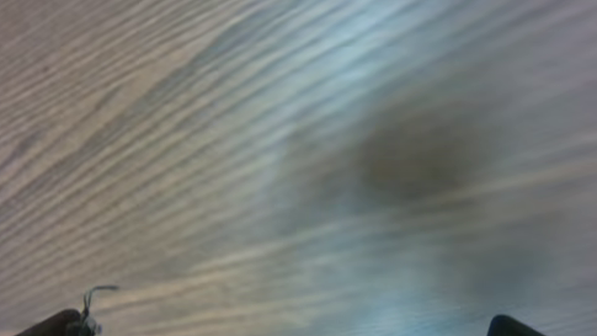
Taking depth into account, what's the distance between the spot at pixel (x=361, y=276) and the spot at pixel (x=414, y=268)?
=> It's about 3.0 cm.
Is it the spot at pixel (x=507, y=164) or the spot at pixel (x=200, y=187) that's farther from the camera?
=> My answer is the spot at pixel (x=200, y=187).
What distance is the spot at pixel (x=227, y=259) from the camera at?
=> Estimated at 24.4 cm.
